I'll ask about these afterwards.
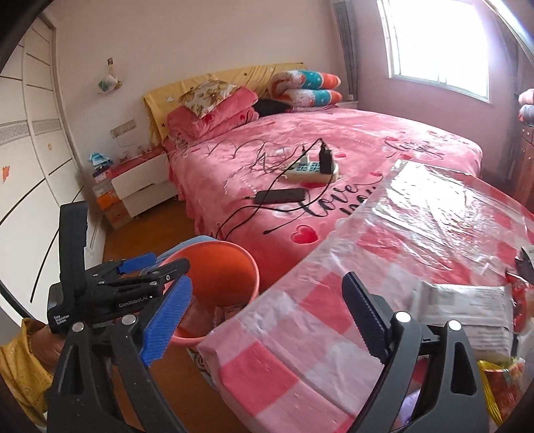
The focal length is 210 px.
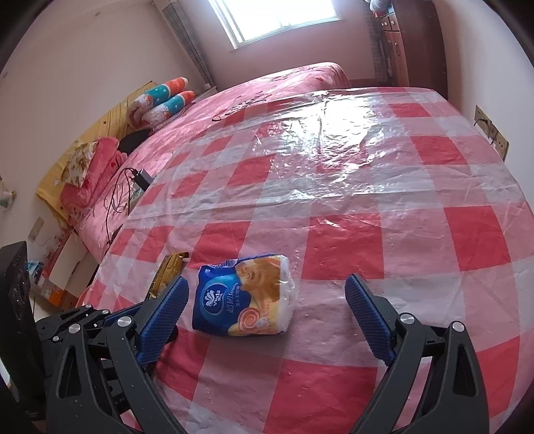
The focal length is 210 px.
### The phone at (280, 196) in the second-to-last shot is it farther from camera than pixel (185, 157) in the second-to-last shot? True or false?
False

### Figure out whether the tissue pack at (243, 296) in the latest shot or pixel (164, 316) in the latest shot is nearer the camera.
Pretty sure it's pixel (164, 316) in the latest shot.

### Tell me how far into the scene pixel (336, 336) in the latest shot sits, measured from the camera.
It's 10.3 cm away.

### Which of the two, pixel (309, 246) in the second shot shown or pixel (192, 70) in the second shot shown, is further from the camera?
Pixel (192, 70) in the second shot shown, it's more distant.

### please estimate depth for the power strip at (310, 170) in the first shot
It's about 63.1 cm away.

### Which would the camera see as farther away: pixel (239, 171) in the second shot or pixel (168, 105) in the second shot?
Pixel (168, 105) in the second shot.

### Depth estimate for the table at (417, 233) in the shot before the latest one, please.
Somewhere near 23.8 cm.

